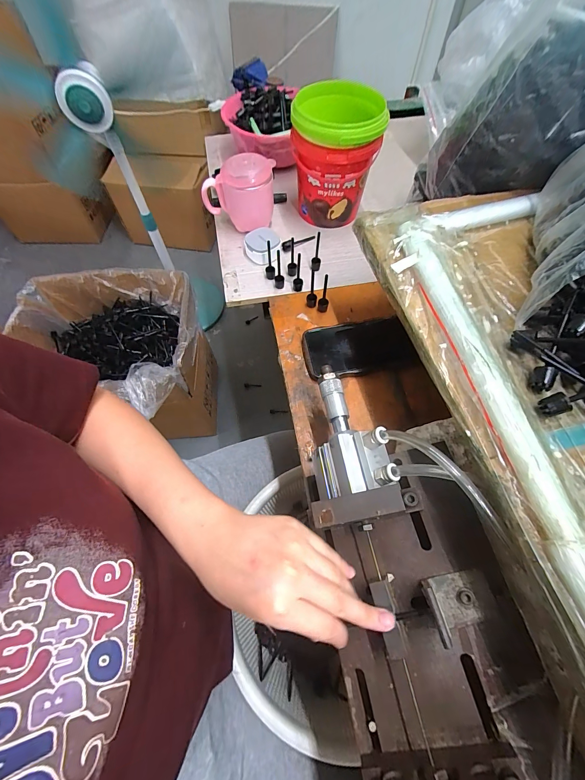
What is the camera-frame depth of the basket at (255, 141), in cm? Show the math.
Edges: (277, 86), (277, 169)
Real size parallel to the image plane ~ 15.8 cm
Size in pixels = 169 - 86 = 83 px
Focal length ~ 310 px
Depth = focal length * real size / size in pixels = 310 * 15.8 / 83 = 59.0 cm
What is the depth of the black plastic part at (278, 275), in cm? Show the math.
Edges: (279, 250), (279, 289)
Real size parallel to the image plane ~ 5.7 cm
Size in pixels = 289 - 250 = 39 px
Depth = focal length * real size / size in pixels = 310 * 5.7 / 39 = 45.3 cm
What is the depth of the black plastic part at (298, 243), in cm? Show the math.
Edges: (281, 247), (315, 236)
Real size parallel to the image plane ~ 5.9 cm
Size in pixels = sqrt((315 - 281)**2 + (247 - 236)**2) = 36 px
Depth = focal length * real size / size in pixels = 310 * 5.9 / 36 = 50.8 cm
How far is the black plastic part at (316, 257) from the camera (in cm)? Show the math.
Edges: (318, 231), (315, 271)
Real size parallel to the image plane ~ 6.2 cm
Size in pixels = sqrt((318 - 315)**2 + (271 - 231)**2) = 40 px
Depth = focal length * real size / size in pixels = 310 * 6.2 / 40 = 48.0 cm
